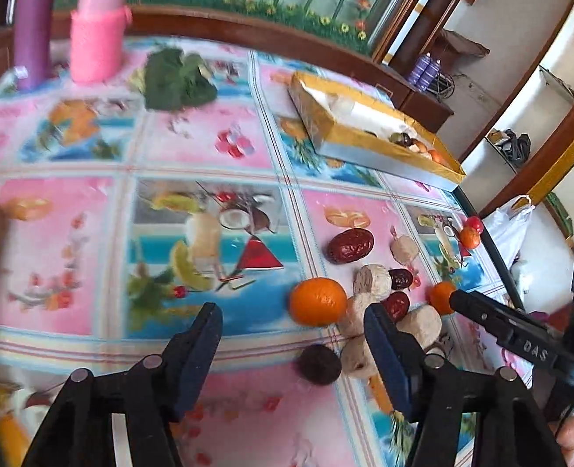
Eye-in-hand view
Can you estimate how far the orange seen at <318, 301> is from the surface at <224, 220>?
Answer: Approximately 96 millimetres
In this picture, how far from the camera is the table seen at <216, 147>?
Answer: Approximately 252 millimetres
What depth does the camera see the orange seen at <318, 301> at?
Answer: Approximately 157 millimetres
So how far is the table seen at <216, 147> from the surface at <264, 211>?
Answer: Approximately 89 millimetres
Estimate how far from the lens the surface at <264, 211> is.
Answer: Approximately 224 millimetres
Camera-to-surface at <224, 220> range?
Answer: Approximately 203 millimetres
